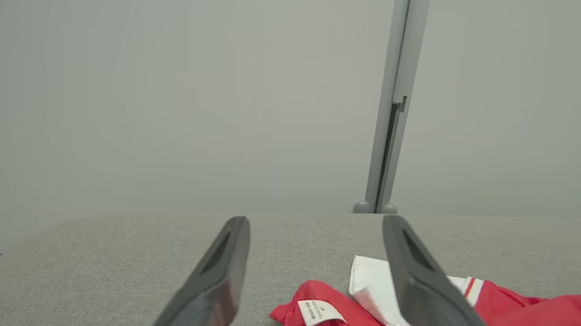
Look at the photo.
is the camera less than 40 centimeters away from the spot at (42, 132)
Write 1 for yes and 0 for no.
0
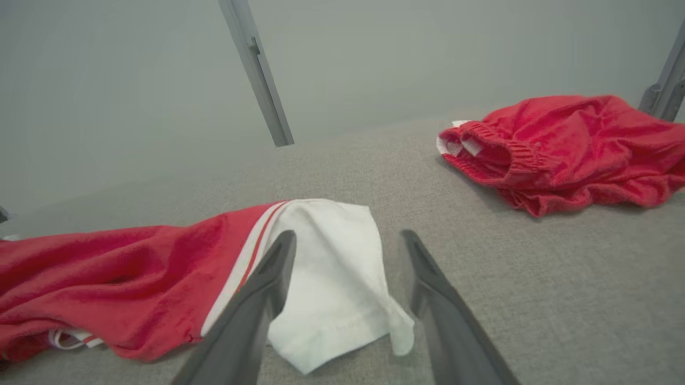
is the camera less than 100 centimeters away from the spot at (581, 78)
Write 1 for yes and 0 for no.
1
